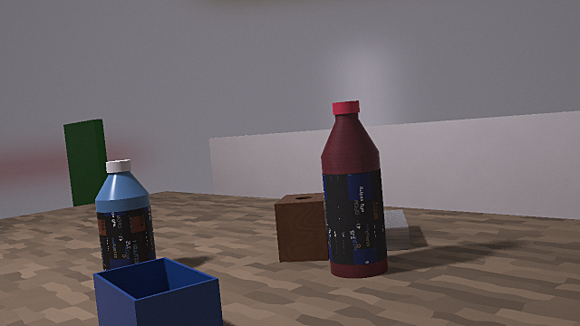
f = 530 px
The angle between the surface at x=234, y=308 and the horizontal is 0 deg.
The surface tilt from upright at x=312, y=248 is 0 deg.
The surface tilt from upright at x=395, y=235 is 0 deg.
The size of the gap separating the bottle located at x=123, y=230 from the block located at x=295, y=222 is 156 mm.
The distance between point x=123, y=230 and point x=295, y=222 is 208 mm.
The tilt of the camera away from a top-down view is 86 deg.
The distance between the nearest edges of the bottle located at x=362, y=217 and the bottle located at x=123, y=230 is 223 mm.
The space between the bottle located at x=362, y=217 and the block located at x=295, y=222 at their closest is 28 mm.
